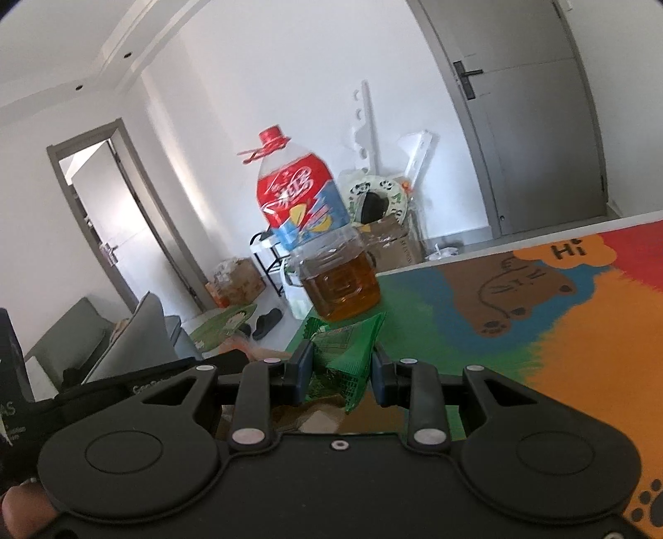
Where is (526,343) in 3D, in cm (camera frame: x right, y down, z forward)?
(20.0, 7.5, 28.5)

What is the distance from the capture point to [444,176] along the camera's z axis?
172.7 cm

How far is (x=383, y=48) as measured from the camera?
1406mm

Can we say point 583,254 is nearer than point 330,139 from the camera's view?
Yes

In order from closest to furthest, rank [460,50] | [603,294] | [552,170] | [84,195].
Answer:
1. [603,294]
2. [460,50]
3. [552,170]
4. [84,195]

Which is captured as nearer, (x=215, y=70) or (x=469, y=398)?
(x=469, y=398)

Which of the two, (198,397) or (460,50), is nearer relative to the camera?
(198,397)

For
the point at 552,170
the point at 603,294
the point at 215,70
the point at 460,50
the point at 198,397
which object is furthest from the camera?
the point at 215,70

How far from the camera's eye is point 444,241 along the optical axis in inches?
76.80

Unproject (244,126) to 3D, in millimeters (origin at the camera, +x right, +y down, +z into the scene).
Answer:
(-679, -1039, 1942)

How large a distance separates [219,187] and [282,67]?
1.095 m

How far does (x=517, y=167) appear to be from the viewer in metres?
1.537

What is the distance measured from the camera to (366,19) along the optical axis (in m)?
1.321

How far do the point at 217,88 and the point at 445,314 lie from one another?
7.363 ft

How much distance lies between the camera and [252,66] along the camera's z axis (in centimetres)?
166.9

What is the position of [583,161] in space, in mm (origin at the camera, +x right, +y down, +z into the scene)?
(1462, -675, 1339)

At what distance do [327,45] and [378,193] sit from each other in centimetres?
98.0

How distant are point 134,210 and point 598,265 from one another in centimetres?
306.2

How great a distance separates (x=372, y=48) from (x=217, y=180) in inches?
60.49

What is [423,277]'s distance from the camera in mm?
486

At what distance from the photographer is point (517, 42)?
1.127m

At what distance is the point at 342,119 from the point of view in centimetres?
172.2

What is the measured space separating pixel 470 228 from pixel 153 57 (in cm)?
284.8
